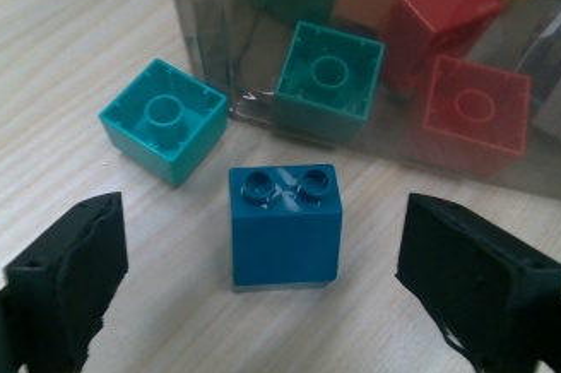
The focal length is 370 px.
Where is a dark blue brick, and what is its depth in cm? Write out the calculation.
Location: (284, 226)
Edges: (284, 167), (287, 287)
Size in the image = sqrt((287 - 284)**2 + (287 - 167)**2) = 120 px
Actual size ~ 3.5 cm
Distance from the camera = focal length * actual size / size in the image = 370 * 3.5 / 120 = 10.8 cm
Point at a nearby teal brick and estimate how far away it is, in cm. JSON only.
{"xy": [165, 120], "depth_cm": 13.6}
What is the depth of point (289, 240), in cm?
10.5
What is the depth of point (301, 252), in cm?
10.6
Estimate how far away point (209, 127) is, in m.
0.129
